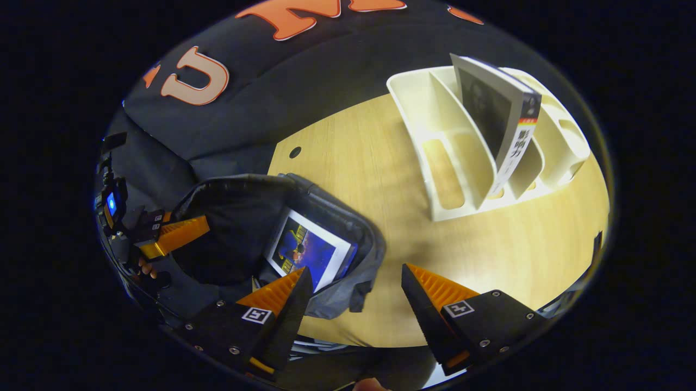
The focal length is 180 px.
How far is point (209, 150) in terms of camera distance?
63.2 centimetres

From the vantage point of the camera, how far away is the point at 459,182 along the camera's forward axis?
277mm

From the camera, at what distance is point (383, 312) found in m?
0.250

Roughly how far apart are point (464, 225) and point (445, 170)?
0.415 ft

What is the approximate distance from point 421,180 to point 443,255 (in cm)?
16.8

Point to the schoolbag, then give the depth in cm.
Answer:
[234, 228], 25.1 cm

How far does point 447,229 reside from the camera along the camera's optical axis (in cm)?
26.0

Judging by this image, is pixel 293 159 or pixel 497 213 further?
pixel 293 159

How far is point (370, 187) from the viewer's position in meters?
0.376

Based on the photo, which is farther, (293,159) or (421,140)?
(293,159)

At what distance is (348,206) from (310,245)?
124mm

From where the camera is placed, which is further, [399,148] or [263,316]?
[399,148]

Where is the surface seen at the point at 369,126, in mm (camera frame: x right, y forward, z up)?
(60, 465, 243)

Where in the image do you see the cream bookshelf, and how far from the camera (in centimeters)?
(462, 157), 27.3 centimeters

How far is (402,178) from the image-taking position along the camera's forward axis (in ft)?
1.134

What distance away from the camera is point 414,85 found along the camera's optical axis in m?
0.230

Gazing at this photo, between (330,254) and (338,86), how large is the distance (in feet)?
1.765

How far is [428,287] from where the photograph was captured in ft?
0.311

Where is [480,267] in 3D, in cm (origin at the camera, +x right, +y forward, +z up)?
(21.3, 20.1, -12.4)
